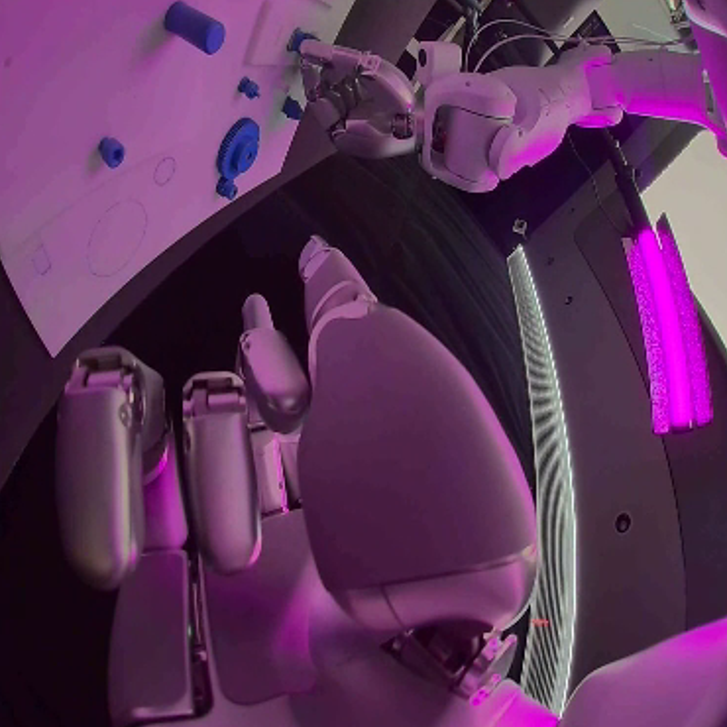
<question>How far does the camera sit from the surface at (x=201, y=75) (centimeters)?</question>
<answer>12.9 cm</answer>
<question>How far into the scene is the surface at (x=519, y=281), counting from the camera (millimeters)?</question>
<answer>2226 mm</answer>
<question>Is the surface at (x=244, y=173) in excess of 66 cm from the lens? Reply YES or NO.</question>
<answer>NO</answer>
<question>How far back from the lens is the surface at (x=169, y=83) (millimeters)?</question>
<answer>109 mm</answer>
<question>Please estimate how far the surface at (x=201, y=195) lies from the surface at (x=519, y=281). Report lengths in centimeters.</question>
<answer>263.0 cm</answer>
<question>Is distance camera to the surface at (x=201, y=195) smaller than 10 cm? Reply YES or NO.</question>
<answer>NO</answer>
